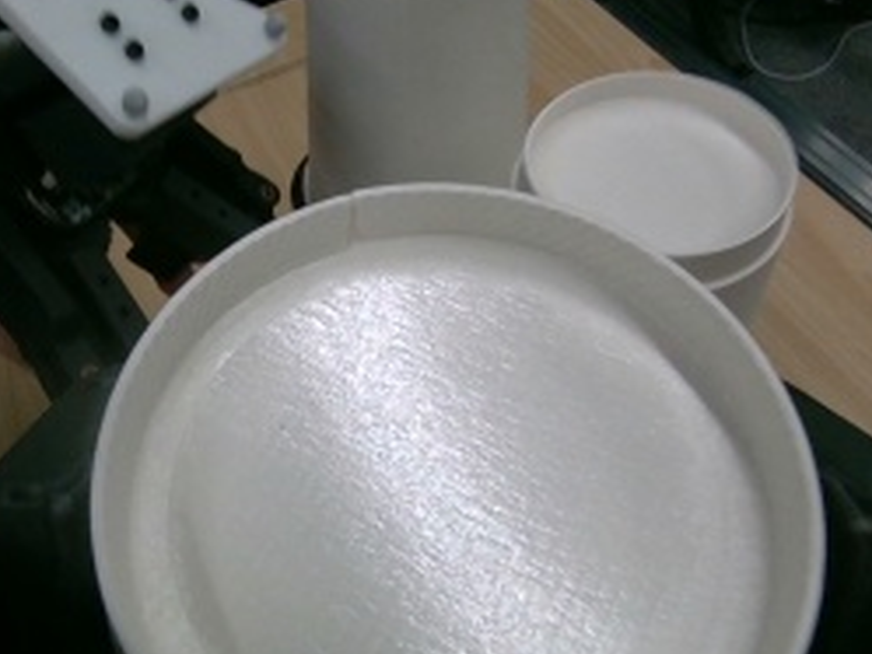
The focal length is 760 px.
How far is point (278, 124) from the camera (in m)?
0.517
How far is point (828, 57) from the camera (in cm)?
138.8
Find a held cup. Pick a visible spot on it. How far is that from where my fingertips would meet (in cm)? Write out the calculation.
Where the fingertips would meet: at (418, 425), depth ≈ 11.2 cm
Held cup: at (457, 526), depth ≈ 7.6 cm
Forward = object depth - fingertip depth = 7.6 - 11.2 = -3.6 cm
Right of the fingertips ≈ 0.1 cm
Down from the fingertips ≈ 0.8 cm
Total distance = sqrt(forward^2 + right^2 + down^2) = sqrt((-3.6)^2 + 0.1^2 + 0.8^2) = 3.7 cm
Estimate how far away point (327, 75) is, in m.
0.234
